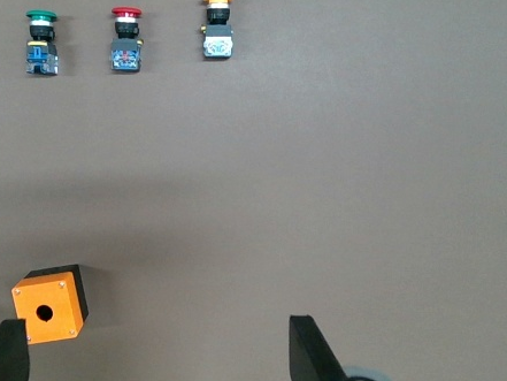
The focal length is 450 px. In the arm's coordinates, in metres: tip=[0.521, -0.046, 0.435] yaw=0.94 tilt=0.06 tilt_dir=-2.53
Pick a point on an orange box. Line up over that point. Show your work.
Orange box: pixel (48, 298)
Spot straight below the gripper: (194, 174)
Offset right in the image: about -0.185 m
Offset up in the image: about -0.150 m
Image right, in the arm's axes = (cos(yaw), sin(yaw)) = (cos(0.94), sin(0.94)) = (0.590, 0.808)
Image up, in the arm's axes = (-sin(yaw), cos(yaw)) = (-0.808, 0.590)
Move = offset right * image right + offset up * image up = -0.185 * (0.590, 0.808) + (-0.150) * (-0.808, 0.590) = (0.012, -0.238) m
New position = tip + move = (0.521, -0.046) + (0.012, -0.238) = (0.533, -0.284) m
Length of the move = sqrt(0.012^2 + (-0.238)^2) = 0.238 m
Lined up before moving (within 0.02 m)? 0.238 >= 0.02, so no
